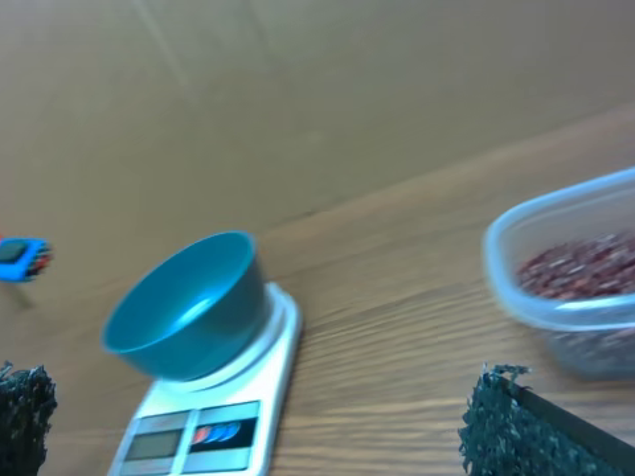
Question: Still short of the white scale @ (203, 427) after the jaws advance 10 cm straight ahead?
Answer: Yep

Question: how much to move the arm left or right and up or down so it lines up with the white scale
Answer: 5.2 cm to the left, 21.9 cm down

